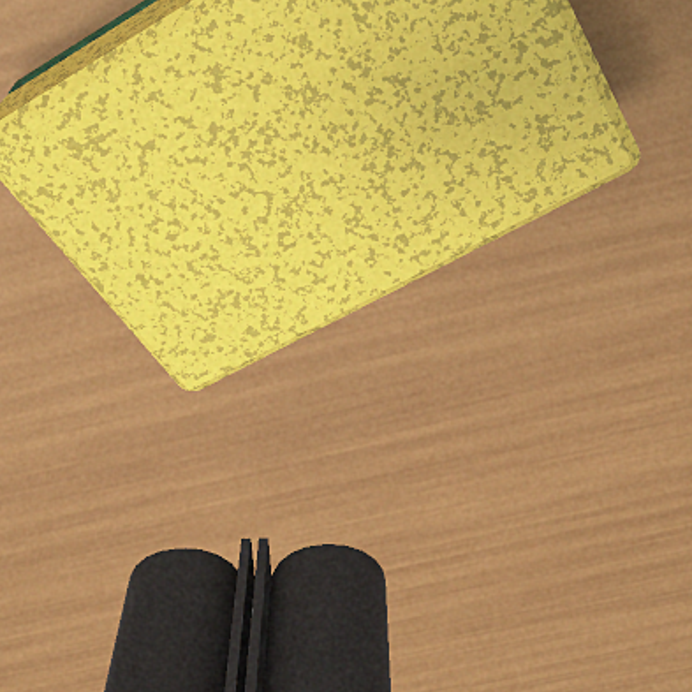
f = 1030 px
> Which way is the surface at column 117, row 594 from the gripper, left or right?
left
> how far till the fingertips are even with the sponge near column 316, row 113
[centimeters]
7.6 cm
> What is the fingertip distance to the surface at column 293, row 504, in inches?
5.3 in
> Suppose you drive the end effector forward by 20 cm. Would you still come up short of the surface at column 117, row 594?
no
